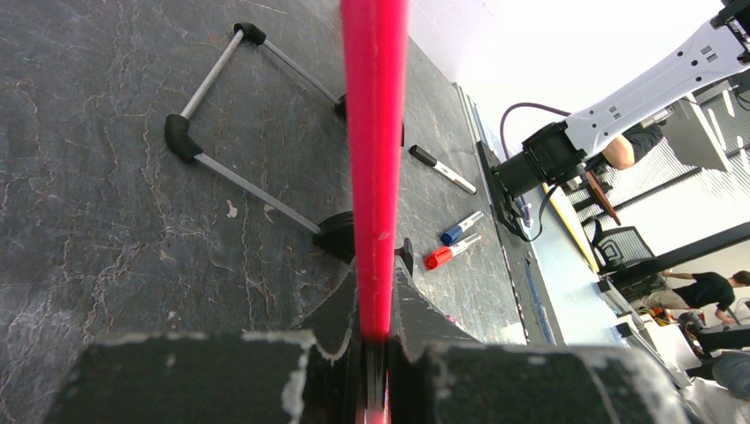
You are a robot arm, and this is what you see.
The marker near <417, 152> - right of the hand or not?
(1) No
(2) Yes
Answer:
2
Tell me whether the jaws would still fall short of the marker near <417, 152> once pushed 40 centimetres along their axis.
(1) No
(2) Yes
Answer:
1
